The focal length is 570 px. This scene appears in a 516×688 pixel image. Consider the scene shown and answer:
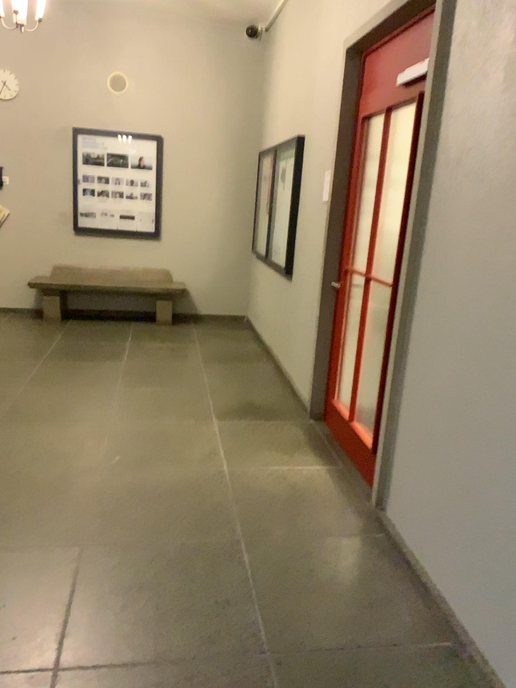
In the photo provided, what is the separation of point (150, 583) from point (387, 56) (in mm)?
2890

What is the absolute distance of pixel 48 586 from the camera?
2.17 meters

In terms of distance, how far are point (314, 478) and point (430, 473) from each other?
96 centimetres

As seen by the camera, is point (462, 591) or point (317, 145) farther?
point (317, 145)

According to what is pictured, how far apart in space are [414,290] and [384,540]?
1143 mm

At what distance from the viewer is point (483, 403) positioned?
195 centimetres

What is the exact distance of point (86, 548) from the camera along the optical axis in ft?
7.87

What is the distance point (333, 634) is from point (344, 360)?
191 centimetres

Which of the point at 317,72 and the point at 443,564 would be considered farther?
the point at 317,72

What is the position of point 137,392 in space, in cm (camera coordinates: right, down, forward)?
(-90, 42, 429)

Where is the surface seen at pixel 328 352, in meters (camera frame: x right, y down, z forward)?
(0.49, 0.11, 3.93)

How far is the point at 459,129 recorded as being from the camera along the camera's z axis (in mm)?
2178

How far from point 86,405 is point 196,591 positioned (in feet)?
6.78

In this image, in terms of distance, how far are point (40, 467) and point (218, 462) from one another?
0.97m

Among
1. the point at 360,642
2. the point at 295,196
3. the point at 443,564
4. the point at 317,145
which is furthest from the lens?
the point at 295,196

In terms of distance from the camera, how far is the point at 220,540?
8.32 feet

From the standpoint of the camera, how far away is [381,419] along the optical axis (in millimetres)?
2771

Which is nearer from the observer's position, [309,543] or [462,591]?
[462,591]

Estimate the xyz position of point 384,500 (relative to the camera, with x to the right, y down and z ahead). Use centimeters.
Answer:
(62, 80, 279)

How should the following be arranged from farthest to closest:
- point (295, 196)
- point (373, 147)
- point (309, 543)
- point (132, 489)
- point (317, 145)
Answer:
1. point (295, 196)
2. point (317, 145)
3. point (373, 147)
4. point (132, 489)
5. point (309, 543)

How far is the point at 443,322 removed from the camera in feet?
7.42

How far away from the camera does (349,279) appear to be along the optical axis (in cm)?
360

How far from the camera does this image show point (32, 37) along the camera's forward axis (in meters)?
4.52
